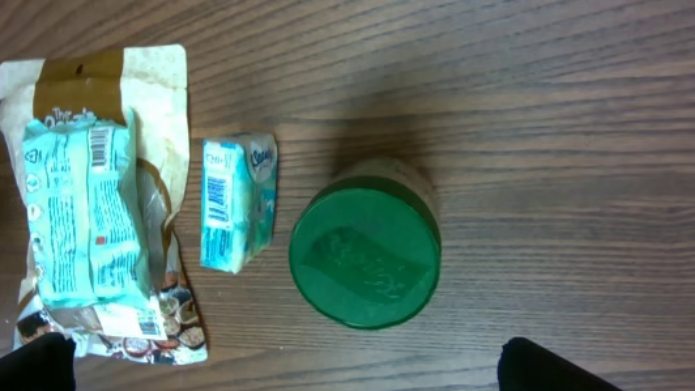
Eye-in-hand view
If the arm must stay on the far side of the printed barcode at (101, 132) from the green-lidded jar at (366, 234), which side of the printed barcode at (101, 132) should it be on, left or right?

Left.

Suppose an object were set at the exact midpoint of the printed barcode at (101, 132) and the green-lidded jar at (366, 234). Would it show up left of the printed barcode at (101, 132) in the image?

No.

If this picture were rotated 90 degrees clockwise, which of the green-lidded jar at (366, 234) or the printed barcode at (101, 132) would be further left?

The green-lidded jar.

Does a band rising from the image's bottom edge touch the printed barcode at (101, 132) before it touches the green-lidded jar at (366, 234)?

No.

